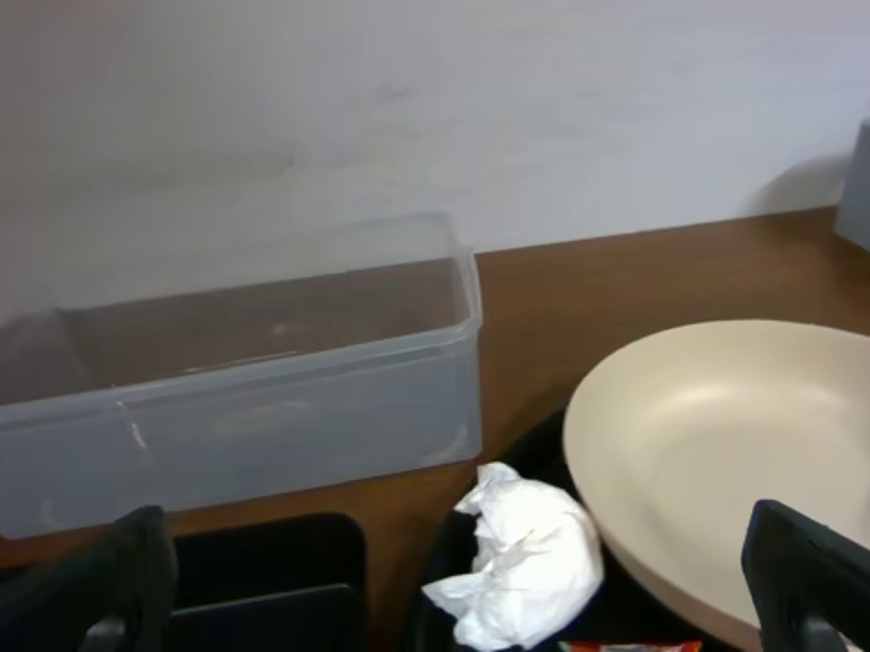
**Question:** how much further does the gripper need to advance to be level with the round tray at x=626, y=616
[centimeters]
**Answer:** 10.2 cm.

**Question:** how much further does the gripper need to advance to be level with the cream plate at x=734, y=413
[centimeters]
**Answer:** 21.9 cm.

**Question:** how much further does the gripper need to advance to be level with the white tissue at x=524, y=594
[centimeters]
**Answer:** 9.8 cm.

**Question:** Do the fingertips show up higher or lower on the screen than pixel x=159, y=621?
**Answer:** Higher.

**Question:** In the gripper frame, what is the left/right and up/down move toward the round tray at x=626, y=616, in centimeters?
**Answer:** Right: 7.1 cm, down: 15.1 cm.

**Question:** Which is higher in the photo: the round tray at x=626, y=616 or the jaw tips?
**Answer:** The jaw tips.

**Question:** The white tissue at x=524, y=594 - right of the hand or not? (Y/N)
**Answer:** Y.

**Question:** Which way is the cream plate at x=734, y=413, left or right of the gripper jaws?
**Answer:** Right.

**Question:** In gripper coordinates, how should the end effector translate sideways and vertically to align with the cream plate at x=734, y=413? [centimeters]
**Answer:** Right: 16.0 cm, down: 12.6 cm.

